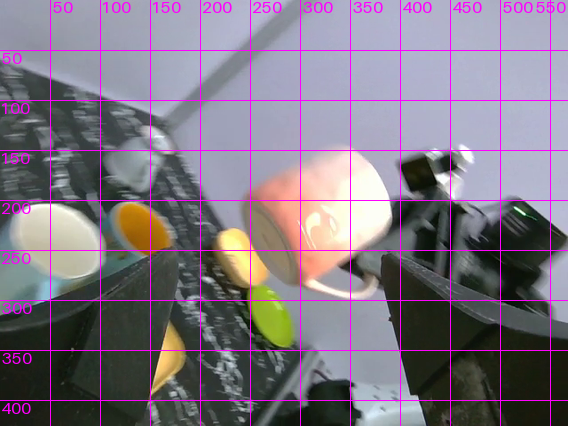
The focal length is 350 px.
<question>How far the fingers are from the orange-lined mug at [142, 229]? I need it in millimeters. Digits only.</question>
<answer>358</answer>
